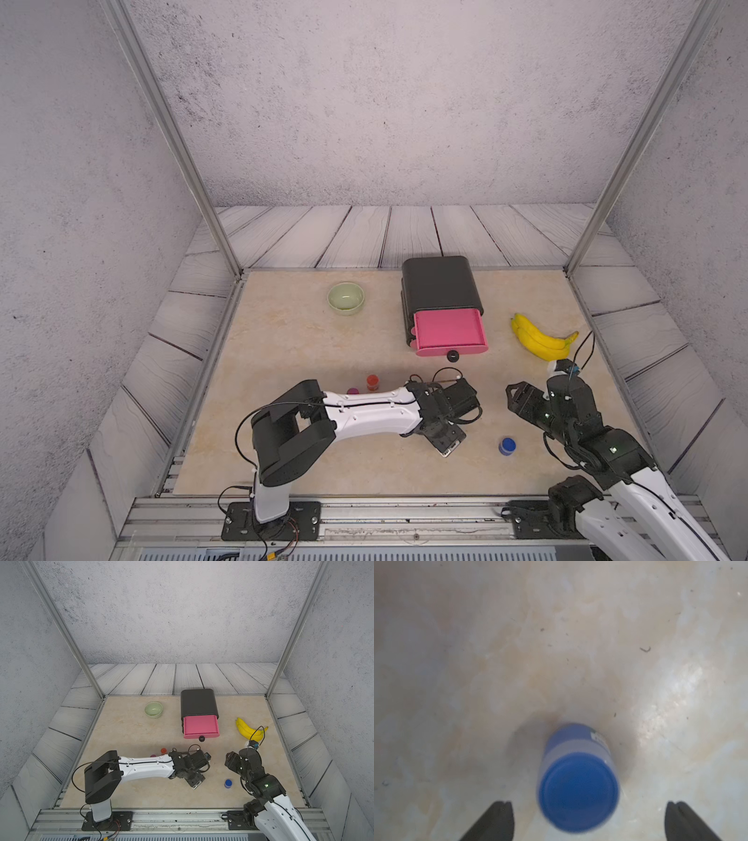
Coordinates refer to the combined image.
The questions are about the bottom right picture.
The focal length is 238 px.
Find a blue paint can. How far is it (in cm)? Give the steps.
Pixel: (578, 779)
Opposite edges: (537, 778), (617, 778)
Apparent size = 617 - 537 = 80 px
True size ≈ 2.9 cm
Depth = focal length * true size / apparent size = 238 * 2.9 / 80 = 8.6 cm
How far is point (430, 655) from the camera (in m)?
0.108
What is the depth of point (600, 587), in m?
0.107
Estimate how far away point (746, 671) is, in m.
0.115
